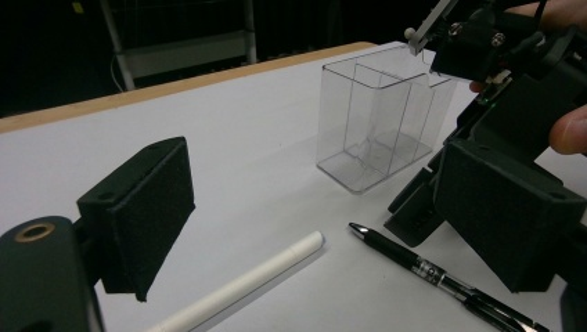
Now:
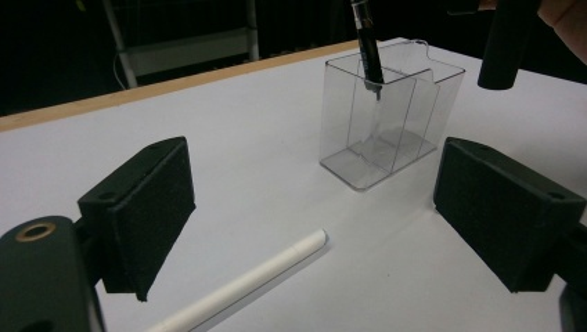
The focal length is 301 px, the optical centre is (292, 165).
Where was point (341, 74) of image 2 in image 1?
[337, 78]
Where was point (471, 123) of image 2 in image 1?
hidden
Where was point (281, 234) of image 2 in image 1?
[279, 236]
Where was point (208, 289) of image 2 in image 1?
[206, 291]
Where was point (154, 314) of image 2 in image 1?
[154, 315]
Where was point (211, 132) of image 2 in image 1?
[209, 134]
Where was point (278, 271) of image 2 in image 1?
[276, 273]
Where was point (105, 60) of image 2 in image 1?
[103, 62]
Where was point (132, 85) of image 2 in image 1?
[129, 87]
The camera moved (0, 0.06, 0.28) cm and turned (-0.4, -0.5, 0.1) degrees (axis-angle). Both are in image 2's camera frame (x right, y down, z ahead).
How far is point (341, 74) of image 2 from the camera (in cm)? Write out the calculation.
Match in image 1: (337, 78)
Lens distortion: small
With the camera's turn undone = (337, 78) rotated by (0.4, 0.5, -0.1) degrees = (340, 76)
Shift in y = 76 − 74 = 2 px, too small to triangulate
Depth ≈ 23.0 cm
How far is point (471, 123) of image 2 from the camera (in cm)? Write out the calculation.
Match in image 1: hidden, so can't triangulate
Depth ≈ 37.1 cm
